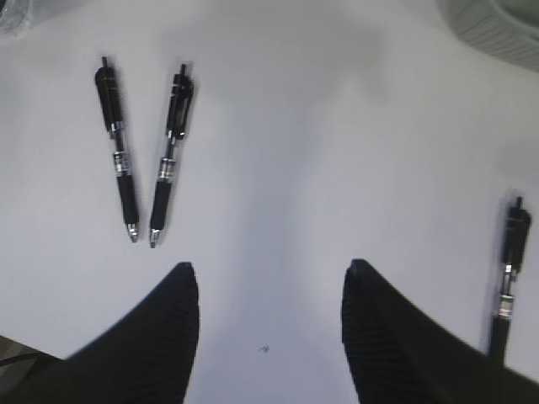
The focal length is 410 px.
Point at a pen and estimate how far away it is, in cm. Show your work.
Location: (182, 87)
Opposite edges: (157, 241), (186, 70)
Apparent size = sqrt((186 - 157)^2 + (241 - 70)^2) = 173 px
Real size: about 13.7 cm
Depth = focal length * real size / apparent size = 410 * 13.7 / 173 = 32.5 cm
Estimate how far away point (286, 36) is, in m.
0.32
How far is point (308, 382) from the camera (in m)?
0.33
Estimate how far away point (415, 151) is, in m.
0.31
